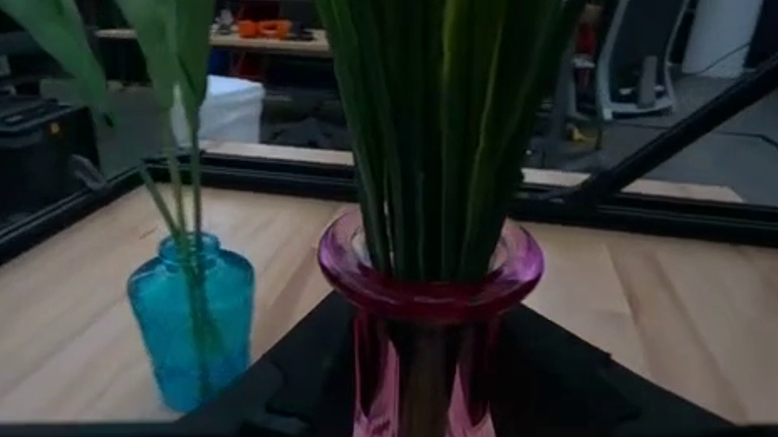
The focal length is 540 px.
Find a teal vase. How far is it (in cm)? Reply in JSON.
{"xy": [197, 347], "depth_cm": 30.4}
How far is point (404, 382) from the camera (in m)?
0.09
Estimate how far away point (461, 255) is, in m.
0.08
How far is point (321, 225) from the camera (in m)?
0.56
